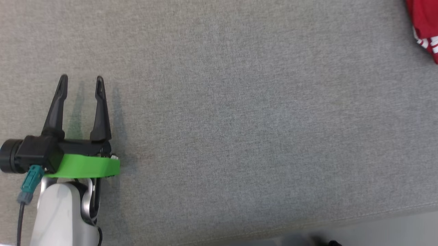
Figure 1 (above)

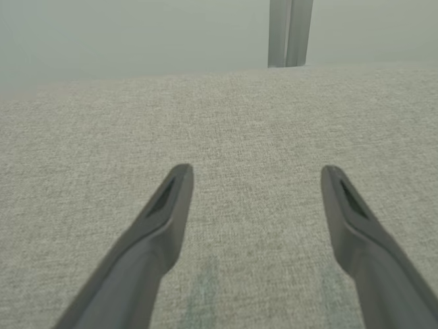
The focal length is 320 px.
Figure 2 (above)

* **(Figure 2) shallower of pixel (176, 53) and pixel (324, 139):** pixel (324, 139)
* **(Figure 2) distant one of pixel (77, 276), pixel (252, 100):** pixel (252, 100)
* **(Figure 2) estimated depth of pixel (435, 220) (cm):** 14
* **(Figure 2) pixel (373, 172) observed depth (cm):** 17
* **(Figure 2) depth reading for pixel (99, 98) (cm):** 27
